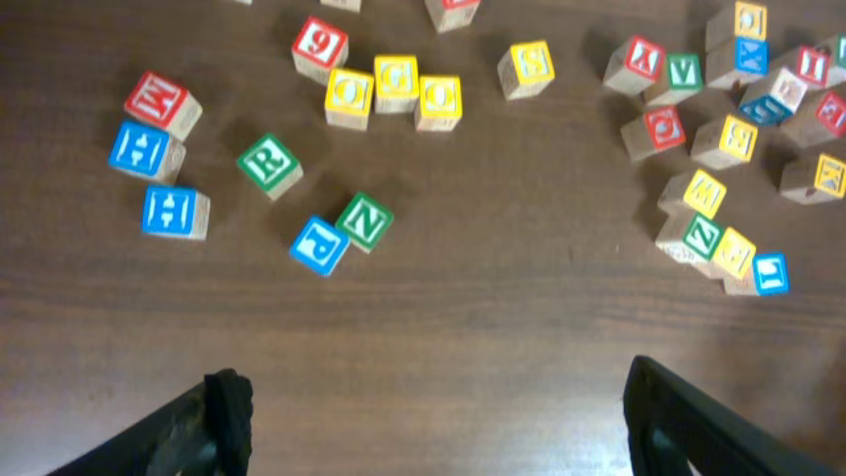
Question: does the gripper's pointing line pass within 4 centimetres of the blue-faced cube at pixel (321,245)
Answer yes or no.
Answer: no

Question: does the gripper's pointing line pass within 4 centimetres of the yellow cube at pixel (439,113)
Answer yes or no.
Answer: yes

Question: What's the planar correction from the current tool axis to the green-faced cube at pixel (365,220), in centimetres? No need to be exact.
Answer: left 4 centimetres; down 5 centimetres

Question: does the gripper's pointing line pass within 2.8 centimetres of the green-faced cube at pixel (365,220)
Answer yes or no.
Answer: no

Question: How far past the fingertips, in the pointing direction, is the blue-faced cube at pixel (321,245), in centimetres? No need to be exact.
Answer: 19 centimetres

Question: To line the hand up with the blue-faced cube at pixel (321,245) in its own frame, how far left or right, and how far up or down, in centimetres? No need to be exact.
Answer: left 7 centimetres; down 6 centimetres

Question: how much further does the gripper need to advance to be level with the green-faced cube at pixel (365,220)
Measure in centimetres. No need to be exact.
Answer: 20 centimetres

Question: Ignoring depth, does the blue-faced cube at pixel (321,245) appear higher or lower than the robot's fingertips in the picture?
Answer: higher

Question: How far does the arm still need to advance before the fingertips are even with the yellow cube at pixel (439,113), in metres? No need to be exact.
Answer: 0.25 metres

